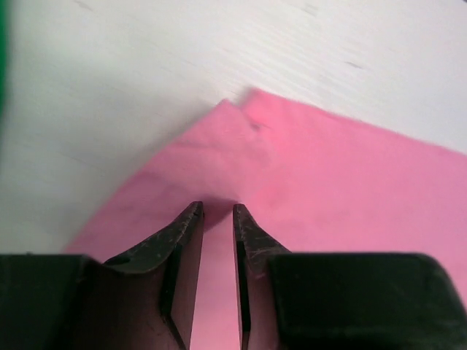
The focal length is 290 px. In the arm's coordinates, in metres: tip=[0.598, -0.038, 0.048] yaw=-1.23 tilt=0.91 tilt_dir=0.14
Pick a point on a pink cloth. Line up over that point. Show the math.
Pink cloth: at (330, 182)
Where the gripper would land: (209, 205)
Gap right in the picture ≈ 0.081 m
Gap up in the picture ≈ 0.014 m
Picture right, in the arm's axes = (cos(yaw), sin(yaw)) = (cos(-1.23), sin(-1.23)) = (0.334, -0.942)
Picture up, in the arm's axes = (-sin(yaw), cos(yaw)) = (0.942, 0.334)
Move = gap right × picture right + gap up × picture up = 0.081 × (0.334, -0.942) + 0.014 × (0.942, 0.334) = (0.040, -0.072) m
New position = tip + move = (0.598, -0.038) + (0.040, -0.072) = (0.638, -0.110) m
Distance to move = √(0.040² + (-0.072)²) = 0.082 m
Lined up before the move (within 0.02 m)? 0.082 ≥ 0.02, so no
